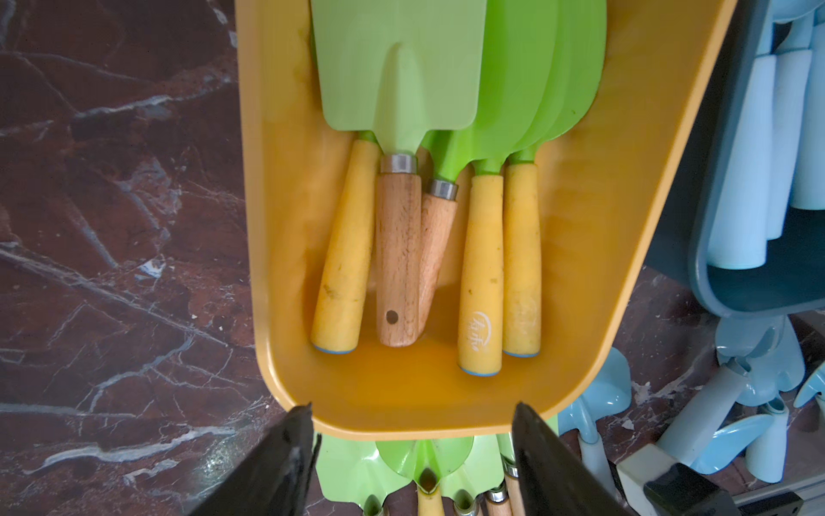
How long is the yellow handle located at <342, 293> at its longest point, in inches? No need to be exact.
Roughly 4 inches
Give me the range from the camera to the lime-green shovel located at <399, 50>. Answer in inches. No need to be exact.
Roughly 5 inches
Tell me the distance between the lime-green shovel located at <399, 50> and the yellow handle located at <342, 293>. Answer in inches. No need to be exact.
Roughly 4 inches
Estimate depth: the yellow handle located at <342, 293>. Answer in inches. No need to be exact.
Roughly 6 inches
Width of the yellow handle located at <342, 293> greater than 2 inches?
No
